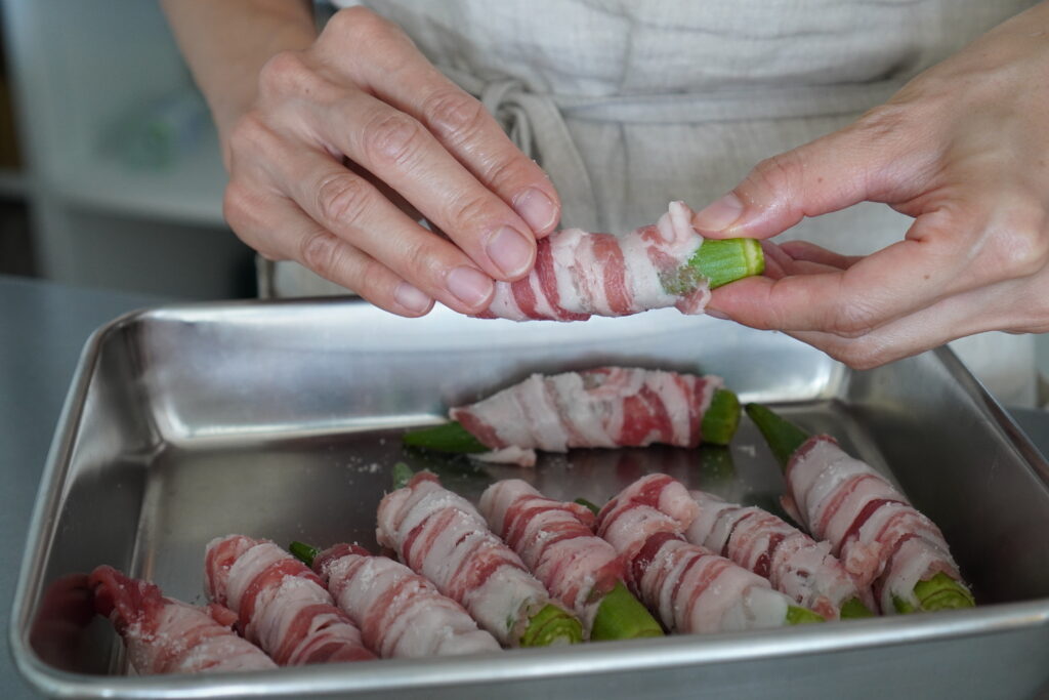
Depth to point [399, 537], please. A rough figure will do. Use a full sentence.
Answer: The camera is separated from point [399, 537] by 49 cm.
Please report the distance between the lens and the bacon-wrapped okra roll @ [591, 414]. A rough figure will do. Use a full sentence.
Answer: The bacon-wrapped okra roll @ [591, 414] sits 54 cm from the camera.
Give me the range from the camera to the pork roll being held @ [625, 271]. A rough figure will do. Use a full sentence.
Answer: The estimated depth of the pork roll being held @ [625, 271] from the camera is 47 cm.
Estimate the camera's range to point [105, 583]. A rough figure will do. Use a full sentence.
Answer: Relative to the camera, point [105, 583] sits at a depth of 46 cm.
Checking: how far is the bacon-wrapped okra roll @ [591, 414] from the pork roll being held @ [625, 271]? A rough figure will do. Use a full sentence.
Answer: The direct distance between the bacon-wrapped okra roll @ [591, 414] and the pork roll being held @ [625, 271] works out to 8 cm.
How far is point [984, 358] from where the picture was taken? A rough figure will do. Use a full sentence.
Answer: The z-distance from the camera to point [984, 358] is 60 cm.
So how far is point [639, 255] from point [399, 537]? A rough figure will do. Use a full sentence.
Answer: The distance separating point [639, 255] and point [399, 537] is roughly 11 cm.
